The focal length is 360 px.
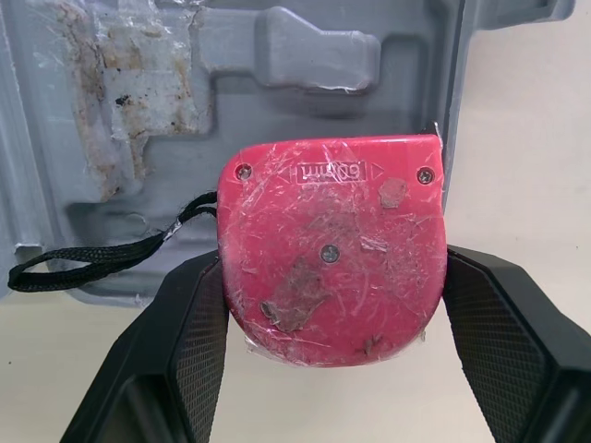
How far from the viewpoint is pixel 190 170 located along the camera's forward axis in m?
0.119

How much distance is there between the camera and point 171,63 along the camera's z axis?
0.108 metres

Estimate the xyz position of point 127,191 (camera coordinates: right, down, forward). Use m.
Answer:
(-0.055, -0.010, 0.117)

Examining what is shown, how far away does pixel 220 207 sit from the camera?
9.1 centimetres

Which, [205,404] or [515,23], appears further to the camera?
[515,23]

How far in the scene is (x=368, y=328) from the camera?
3.52 inches

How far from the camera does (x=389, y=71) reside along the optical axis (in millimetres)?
110

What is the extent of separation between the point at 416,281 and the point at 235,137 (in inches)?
2.75

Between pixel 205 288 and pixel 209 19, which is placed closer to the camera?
pixel 205 288

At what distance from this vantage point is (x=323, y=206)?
0.291 ft

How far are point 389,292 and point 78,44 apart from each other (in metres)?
0.109

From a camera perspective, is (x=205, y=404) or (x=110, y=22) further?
(x=110, y=22)

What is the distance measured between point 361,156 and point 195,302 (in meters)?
0.051

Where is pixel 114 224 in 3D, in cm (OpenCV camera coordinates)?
(-6.1, 0.1, 12.0)

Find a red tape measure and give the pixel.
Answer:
(332, 248)

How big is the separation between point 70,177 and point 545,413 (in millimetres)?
129

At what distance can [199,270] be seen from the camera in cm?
8.4

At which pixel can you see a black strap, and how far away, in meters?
[91, 254], 0.107 meters

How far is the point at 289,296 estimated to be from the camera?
0.291 ft
